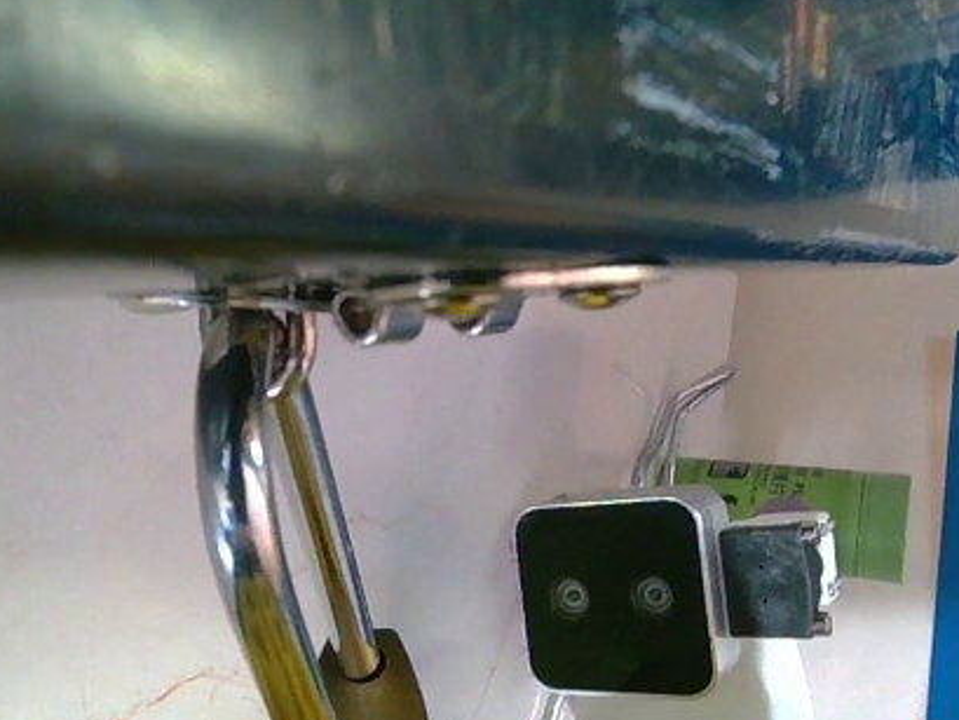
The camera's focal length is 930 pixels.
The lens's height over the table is 110 millimeters.
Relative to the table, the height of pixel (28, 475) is 0 millimeters.
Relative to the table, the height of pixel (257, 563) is 69 millimeters.
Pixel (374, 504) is 0 millimeters above the table.
